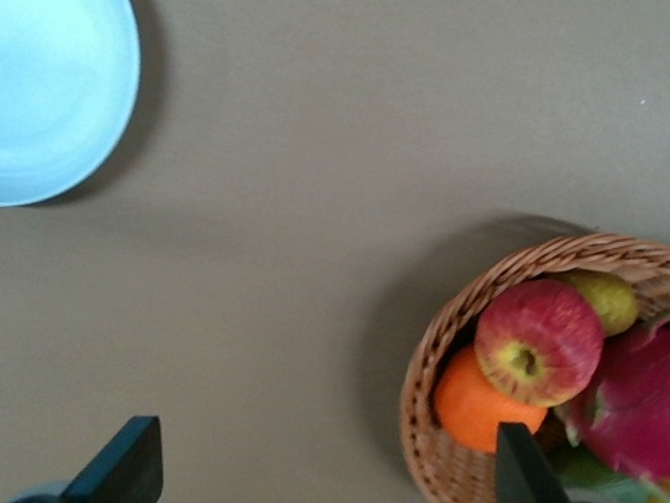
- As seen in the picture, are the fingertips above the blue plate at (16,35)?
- no
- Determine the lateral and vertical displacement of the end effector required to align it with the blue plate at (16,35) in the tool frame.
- left by 212 mm, up by 174 mm
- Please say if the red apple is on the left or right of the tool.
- right
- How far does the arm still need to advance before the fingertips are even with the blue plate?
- 210 mm
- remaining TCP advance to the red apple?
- 148 mm
